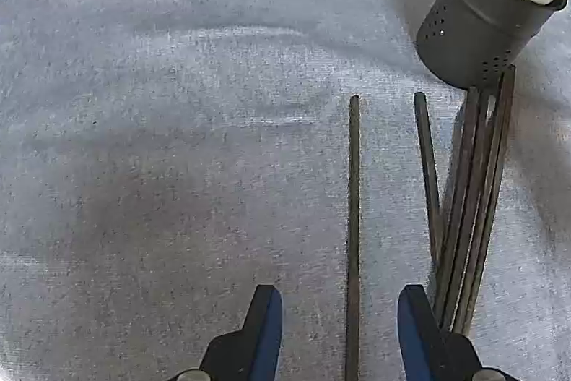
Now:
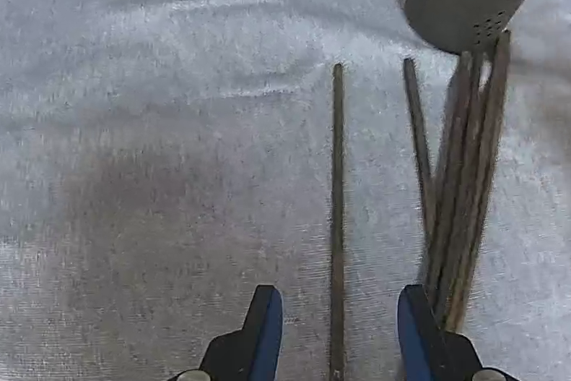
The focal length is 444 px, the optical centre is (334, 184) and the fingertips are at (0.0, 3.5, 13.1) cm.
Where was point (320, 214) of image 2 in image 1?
[336, 239]
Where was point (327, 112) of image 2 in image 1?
[344, 143]
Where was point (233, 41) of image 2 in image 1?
[256, 71]
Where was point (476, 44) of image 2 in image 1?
[483, 80]
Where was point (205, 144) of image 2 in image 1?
[229, 170]
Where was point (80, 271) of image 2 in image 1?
[109, 288]
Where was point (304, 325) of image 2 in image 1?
[322, 342]
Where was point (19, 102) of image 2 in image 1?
[45, 120]
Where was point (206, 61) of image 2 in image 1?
[230, 89]
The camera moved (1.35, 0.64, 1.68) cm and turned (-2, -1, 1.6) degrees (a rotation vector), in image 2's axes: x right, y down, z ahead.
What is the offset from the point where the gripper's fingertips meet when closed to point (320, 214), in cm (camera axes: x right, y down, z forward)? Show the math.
Match in image 1: (336, 239)
Lens distortion: small
With the camera's turn undone = (336, 239) rotated by (2, 1, -1.6) degrees = (345, 223)
Disparity in x = 345 - 320 = 25 px
Pixels from centre = 345 - 334 = 11 px
Depth = (focal length * move right - pixels from centre * move ahead) / disparity = (444 * 1.35 - 11 * 1.68) / 25 = (599.4 - 18.48) / 25 = 580.92 / 25 = 23.2 cm
Right of the camera = (x - centre x) * depth / focal length = (320 - 334) * 23.2 / 444 = -0.7 cm
Down from the camera = (y - centre y) * depth / focal length = (214 - 184) * 23.2 / 444 = 1.6 cm
From the fingertips = (right, down, depth) - fingertips = (-0.7, 1.6, 23.2) - (0.0, 3.5, 13.1) = (-0.7, -1.9, 10.1) cm
If I closed now, would that point be between the fingertips? no
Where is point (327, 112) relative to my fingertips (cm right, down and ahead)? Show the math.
Match in image 1: (344, 143)
Lens distortion: small
With the camera's turn undone = (344, 143) rotated by (2, 1, -1.6) degrees = (350, 127)
Disparity in x = 350 - 327 = 23 px
Pixels from centre = 350 - 334 = 16 px
Depth = (focal length * move right - pixels from centre * move ahead) / disparity = (444 * 1.35 - 16 * 1.68) / 23 = (599.4 - 26.88) / 23 = 572.52 / 23 = 24.9 cm
Right of the camera = (x - centre x) * depth / focal length = (327 - 334) * 24.9 / 444 = -0.4 cm
Down from the camera = (y - centre y) * depth / focal length = (112 - 184) * 24.9 / 444 = -4.0 cm
From the fingertips = (right, down, depth) - fingertips = (-0.4, -4.0, 24.9) - (0.0, 3.5, 13.1) = (-0.4, -7.5, 11.8) cm
If I closed now, would that point be between the fingertips? no
